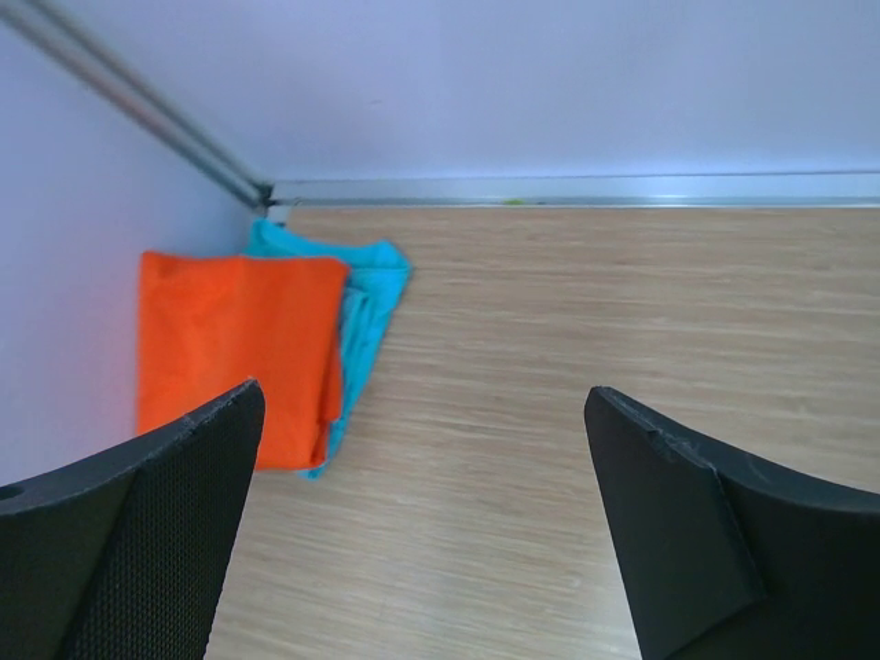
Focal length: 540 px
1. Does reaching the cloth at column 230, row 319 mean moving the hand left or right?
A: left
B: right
A
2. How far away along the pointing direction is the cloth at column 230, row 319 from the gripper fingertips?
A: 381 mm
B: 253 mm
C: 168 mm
B
